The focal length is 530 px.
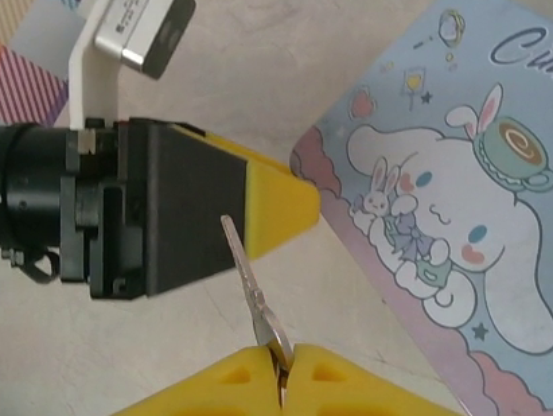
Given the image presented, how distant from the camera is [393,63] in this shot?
0.260 metres

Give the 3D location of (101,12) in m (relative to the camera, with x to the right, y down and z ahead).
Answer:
(-0.071, -0.079, 0.209)

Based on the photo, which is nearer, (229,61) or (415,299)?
(415,299)

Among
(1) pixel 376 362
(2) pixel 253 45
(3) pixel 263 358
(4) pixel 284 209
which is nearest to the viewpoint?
(3) pixel 263 358

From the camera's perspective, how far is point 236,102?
448 millimetres

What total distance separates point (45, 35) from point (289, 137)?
1.518 ft

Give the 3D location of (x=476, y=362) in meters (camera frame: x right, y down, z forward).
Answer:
(0.071, 0.055, 0.191)

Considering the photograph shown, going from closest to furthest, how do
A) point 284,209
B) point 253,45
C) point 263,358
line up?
1. point 263,358
2. point 284,209
3. point 253,45

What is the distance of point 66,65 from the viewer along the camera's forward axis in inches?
28.10

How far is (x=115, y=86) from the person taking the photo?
228mm

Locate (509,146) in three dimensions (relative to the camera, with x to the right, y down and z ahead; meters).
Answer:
(0.093, -0.025, 0.210)

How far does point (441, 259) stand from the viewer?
211 millimetres

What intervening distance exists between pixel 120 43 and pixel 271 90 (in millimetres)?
224

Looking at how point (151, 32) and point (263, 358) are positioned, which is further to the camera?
point (151, 32)

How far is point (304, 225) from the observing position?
201 mm

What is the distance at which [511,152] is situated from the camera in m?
0.208

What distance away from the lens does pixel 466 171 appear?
0.713 feet

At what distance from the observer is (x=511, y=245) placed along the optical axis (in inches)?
7.72

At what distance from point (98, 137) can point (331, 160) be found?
114 millimetres

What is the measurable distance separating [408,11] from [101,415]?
1.246 ft

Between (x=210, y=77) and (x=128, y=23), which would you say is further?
(x=210, y=77)

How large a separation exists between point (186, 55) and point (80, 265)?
0.372 m

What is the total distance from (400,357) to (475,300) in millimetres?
100
